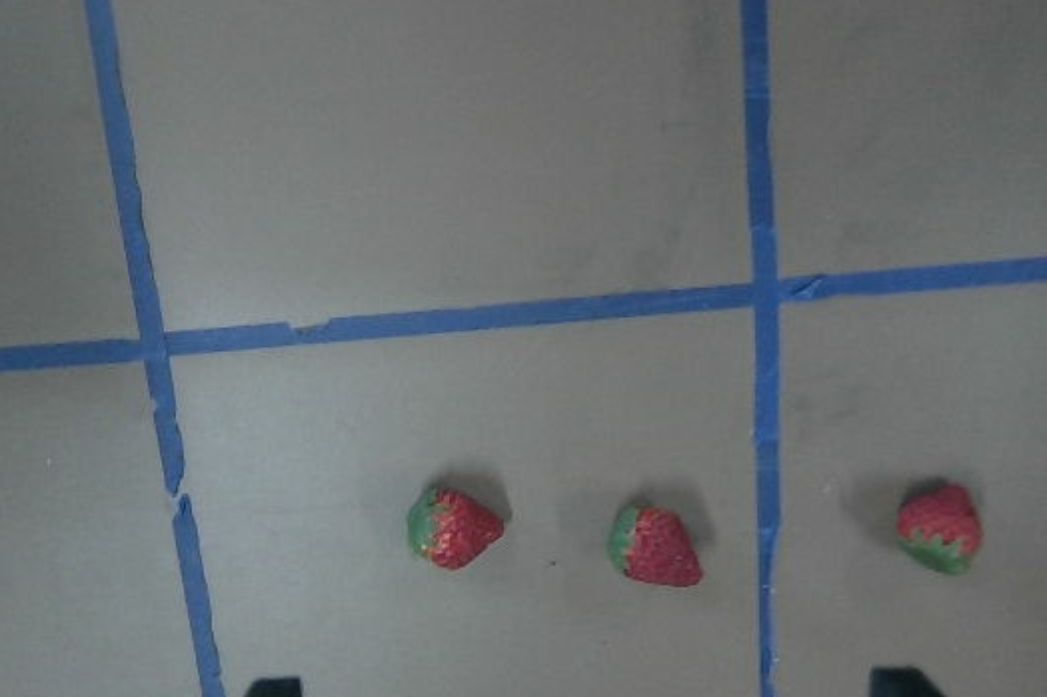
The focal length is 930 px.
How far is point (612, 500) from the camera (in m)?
0.386
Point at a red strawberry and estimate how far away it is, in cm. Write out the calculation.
Pixel: (940, 530)
Endpoints: (925, 496), (957, 571)
Size in pixels = sqrt((957 - 925)^2 + (571 - 496)^2) = 82 px
Real size ≈ 3.1 cm
Depth = focal length * real size / size in pixels = 930 * 3.1 / 82 = 35.2 cm
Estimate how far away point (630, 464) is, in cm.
38.3
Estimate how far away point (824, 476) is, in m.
0.386
